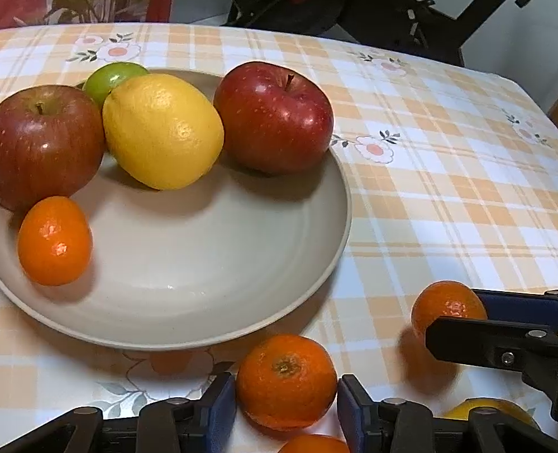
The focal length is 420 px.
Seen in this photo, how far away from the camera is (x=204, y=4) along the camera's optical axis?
4.546 feet

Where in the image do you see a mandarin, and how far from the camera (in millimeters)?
(286, 381), 135 millimeters

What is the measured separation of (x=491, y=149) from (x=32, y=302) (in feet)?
1.241

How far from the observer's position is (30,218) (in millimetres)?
154

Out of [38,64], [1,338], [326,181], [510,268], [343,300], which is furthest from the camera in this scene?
[38,64]

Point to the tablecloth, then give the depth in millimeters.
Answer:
(461, 197), 290 millimeters

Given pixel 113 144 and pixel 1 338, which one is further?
pixel 113 144

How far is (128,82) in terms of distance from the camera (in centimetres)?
18.8

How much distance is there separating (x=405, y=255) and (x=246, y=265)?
0.096 meters

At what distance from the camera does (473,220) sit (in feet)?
0.908

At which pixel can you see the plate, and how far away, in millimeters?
(181, 298), 185 millimeters

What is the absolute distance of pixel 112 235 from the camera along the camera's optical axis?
0.196m

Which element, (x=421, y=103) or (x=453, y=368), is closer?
(x=453, y=368)

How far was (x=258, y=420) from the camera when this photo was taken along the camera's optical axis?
14.1 cm

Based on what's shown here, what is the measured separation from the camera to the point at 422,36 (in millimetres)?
1044

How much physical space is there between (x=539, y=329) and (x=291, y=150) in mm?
145

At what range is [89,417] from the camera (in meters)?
0.086

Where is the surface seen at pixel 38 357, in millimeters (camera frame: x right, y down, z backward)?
(-105, 53, -153)

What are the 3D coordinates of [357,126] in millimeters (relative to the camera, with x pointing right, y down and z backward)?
(59, -78, -313)

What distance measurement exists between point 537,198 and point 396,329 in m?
0.223
